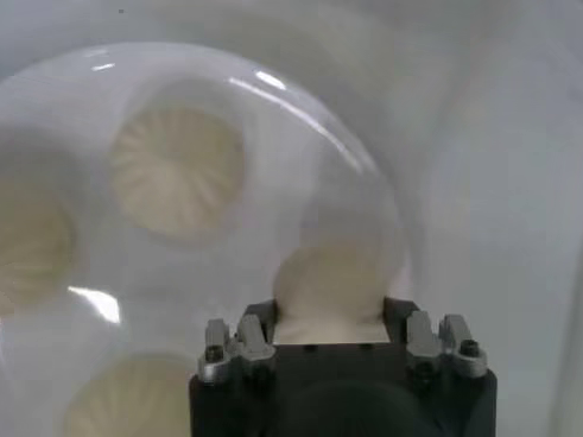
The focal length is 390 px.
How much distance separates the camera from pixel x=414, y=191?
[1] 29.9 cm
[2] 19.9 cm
[1] 29.9 cm
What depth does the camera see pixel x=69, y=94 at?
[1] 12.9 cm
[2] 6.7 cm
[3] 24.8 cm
[3] 24.8 cm
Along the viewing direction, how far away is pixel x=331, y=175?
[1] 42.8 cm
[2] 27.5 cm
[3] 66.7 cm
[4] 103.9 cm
[2] 27.5 cm
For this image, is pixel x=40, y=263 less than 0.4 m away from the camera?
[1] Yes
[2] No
[1] Yes
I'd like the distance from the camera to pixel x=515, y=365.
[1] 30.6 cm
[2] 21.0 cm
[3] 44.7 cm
[1] 30.6 cm
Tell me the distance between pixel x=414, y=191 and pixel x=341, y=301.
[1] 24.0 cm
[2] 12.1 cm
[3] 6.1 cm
[2] 12.1 cm
